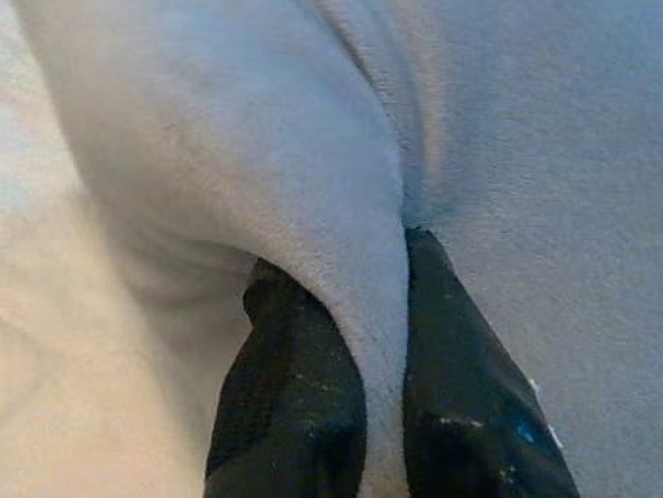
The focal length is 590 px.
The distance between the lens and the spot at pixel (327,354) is 6 cm.
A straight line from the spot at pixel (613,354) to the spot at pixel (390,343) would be 4 cm long.
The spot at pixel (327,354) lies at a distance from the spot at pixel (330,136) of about 3 cm.
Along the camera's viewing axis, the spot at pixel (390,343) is 6 cm out.
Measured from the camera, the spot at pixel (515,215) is 10 cm away.
